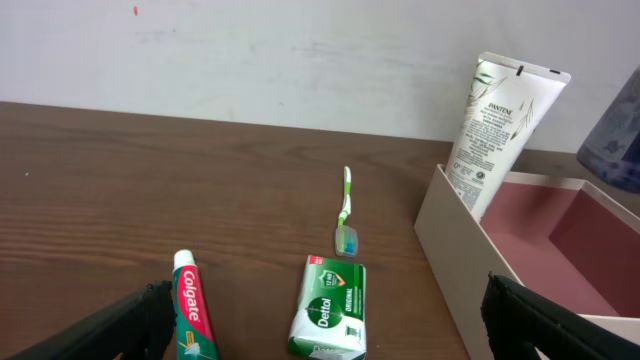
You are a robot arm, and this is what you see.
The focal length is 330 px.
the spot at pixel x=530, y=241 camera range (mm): 414
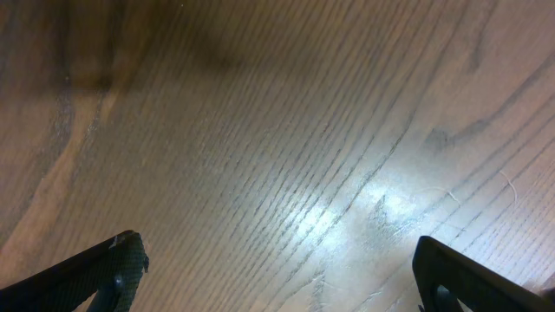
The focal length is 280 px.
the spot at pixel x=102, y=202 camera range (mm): 178
